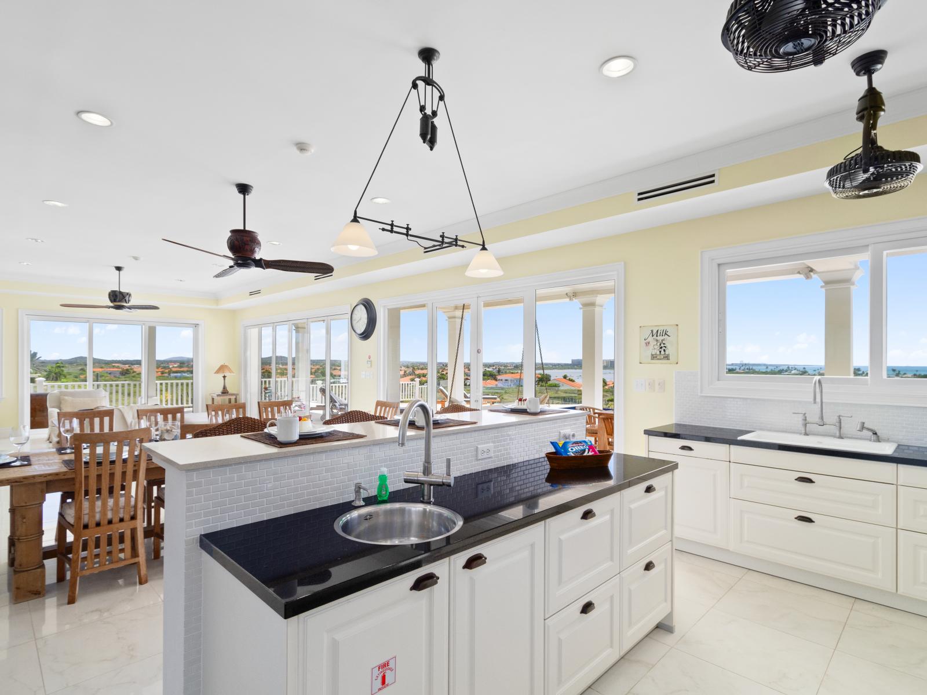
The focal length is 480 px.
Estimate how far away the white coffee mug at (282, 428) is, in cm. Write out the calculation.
Edge pixels: (265, 430), (299, 430)
Physical size ≈ 12.8 cm
Size in pixels = 299 - 265 = 34 px
Depth = focal length * physical size / size in pixels = 480 * 12.8 / 34 = 180.7 cm
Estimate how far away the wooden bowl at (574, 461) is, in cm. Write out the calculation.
Edge pixels: (546, 460), (610, 458)
Physical size ≈ 31.9 cm
Size in pixels = sqrt((610 - 546)^2 + (460 - 458)^2) = 64 px
Depth = focal length * physical size / size in pixels = 480 * 31.9 / 64 = 239.2 cm
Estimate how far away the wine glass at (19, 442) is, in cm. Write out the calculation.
Edge pixels: (28, 426), (15, 455)
Physical size ≈ 22.6 cm
Size in pixels = sqrt((28 - 15)^2 + (455 - 426)^2) = 32 px
Depth = focal length * physical size / size in pixels = 480 * 22.6 / 32 = 339.0 cm
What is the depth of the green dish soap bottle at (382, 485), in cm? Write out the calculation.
Edge pixels: (383, 467), (382, 502)
Physical size ≈ 13.2 cm
Size in pixels = sqrt((383 - 382)^2 + (502 - 467)^2) = 35 px
Depth = focal length * physical size / size in pixels = 480 * 13.2 / 35 = 181.0 cm
